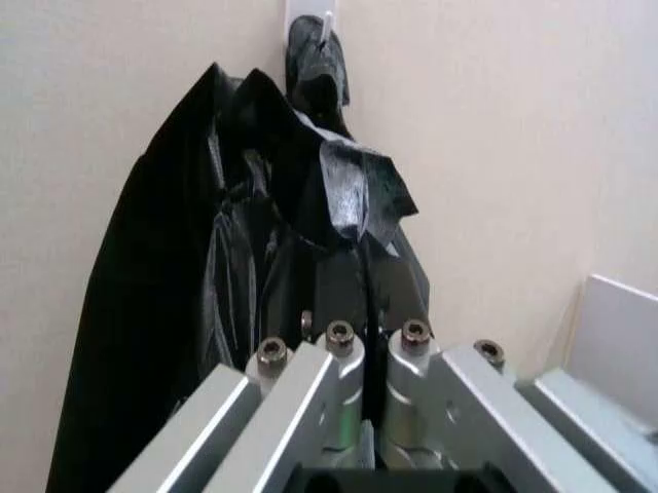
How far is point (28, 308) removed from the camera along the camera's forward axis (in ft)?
0.84

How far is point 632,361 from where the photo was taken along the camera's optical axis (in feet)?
1.95

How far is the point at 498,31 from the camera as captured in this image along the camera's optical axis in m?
0.42

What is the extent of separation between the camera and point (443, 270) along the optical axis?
18.36 inches

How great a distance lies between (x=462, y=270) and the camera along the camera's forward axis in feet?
1.59

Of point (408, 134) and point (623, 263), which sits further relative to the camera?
point (623, 263)

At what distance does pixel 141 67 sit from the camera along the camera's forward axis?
0.26 m

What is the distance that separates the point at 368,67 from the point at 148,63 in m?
0.21

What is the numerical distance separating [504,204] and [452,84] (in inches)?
6.92

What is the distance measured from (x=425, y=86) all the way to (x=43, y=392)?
435 millimetres

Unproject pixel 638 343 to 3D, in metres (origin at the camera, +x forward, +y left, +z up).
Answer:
(0.586, -0.546, -0.125)

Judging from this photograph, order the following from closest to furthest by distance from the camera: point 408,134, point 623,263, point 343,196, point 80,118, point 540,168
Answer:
1. point 343,196
2. point 80,118
3. point 408,134
4. point 540,168
5. point 623,263

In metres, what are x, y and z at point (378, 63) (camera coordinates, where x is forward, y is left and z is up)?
(0.355, -0.053, 0.149)

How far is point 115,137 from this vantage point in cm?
26.1

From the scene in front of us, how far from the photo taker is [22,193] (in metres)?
0.24

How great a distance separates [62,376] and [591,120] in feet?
2.50

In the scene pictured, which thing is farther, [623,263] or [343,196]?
[623,263]

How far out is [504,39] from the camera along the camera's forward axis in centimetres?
43.1

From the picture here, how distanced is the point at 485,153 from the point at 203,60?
368 mm

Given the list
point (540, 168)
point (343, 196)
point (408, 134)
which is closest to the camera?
point (343, 196)

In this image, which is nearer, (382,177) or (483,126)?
(382,177)

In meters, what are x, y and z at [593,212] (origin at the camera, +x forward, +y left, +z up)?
(0.621, -0.496, 0.052)
